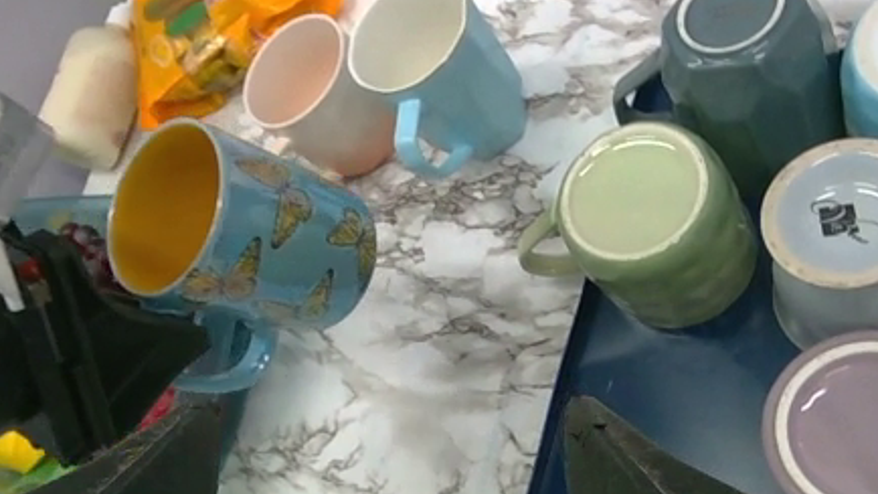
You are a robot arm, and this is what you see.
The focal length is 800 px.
Operator: Which direction, right or left, would a robot push the tray near <648, 375> to get it to the blue mug near <460, 67>?
A: right
B: left
Robot: B
Operator: Toward the blue mug near <460, 67> in the image: is the tray near <648, 375> moved up or down?
A: up
B: down
Robot: A
Operator: Assess: does a 70cm forward motion of the gripper take the fingertips past the blue mug near <460, 67>?
A: No
B: Yes
Robot: B
